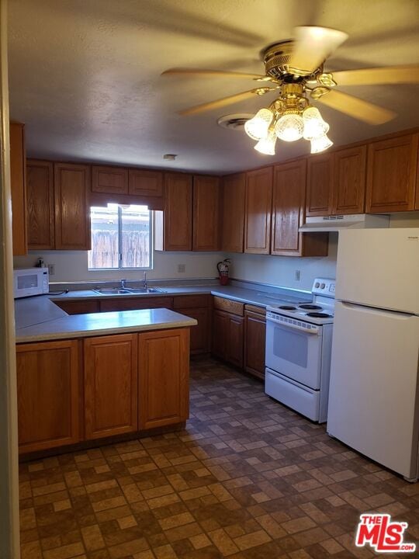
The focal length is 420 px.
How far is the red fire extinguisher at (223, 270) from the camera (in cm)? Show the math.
Endpoints: (224, 259), (224, 285)
Real size ≈ 36.4 cm
Apparent size = 285 - 259 = 26 px
Distance from the camera = focal length · real size / apparent size = 420 · 36.4 / 26 = 588.0 cm
